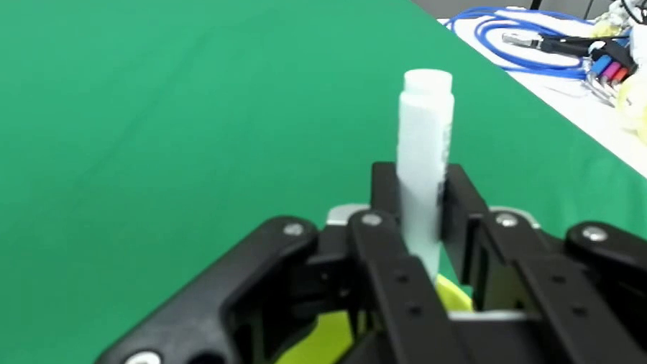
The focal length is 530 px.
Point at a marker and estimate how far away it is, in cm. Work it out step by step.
Position in the image: (424, 142)
Edges: (396, 172), (445, 177)
Apparent span = √((445 - 396)² + (177 - 172)²) = 49 px
Real span ≈ 1.4 cm
Distance = focal length × real span / apparent span = 530 × 1.4 / 49 = 15.1 cm
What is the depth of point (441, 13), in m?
2.374
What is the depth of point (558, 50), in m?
0.792
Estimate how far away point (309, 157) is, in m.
0.437
